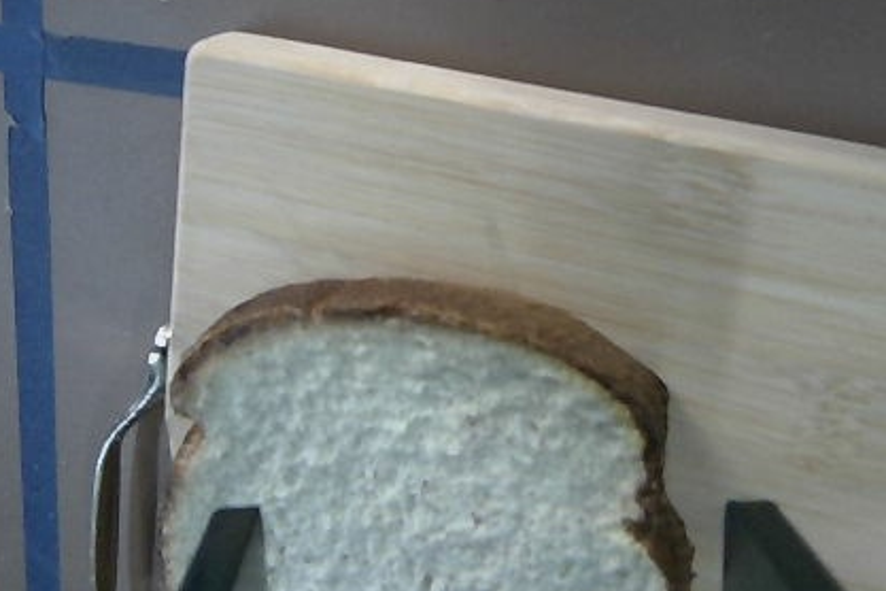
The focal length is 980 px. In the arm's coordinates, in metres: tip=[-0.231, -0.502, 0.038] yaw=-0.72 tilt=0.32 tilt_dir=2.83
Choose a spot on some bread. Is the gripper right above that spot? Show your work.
Bread: at (443, 445)
Where the gripper would land: (507, 511)
Error right in the picture ≈ -0.011 m
Error up in the picture ≈ 0.011 m
Picture right, in the arm's axes = (cos(yaw), sin(yaw)) = (cos(-0.72), sin(-0.72)) = (0.752, -0.659)
Picture up, in the arm's axes = (-sin(yaw), cos(yaw)) = (0.659, 0.752)
Move = error right × picture right + error up × picture up = -0.011 × (0.752, -0.659) + 0.011 × (0.659, 0.752) = (-0.001, 0.016) m
Goal = tip + move = (-0.231, -0.502) + (-0.001, 0.016) = (-0.232, -0.486) m
Length of the move = √((-0.001)² + 0.016²) = 0.016 m
Lined up (within 0.02 m)? 0.016 < 0.02, so yes
